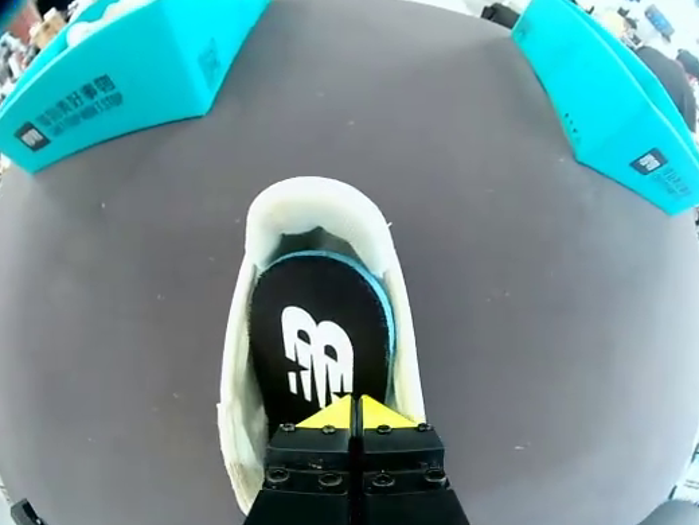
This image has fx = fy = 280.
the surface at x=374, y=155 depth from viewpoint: 220 mm.
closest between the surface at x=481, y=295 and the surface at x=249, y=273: The surface at x=249, y=273.
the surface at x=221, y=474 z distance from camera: 150 mm.
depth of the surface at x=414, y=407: 94 mm.
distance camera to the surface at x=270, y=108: 228 mm.
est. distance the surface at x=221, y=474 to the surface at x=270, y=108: 308 mm.
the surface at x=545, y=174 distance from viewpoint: 235 mm.
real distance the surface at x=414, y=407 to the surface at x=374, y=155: 190 mm.
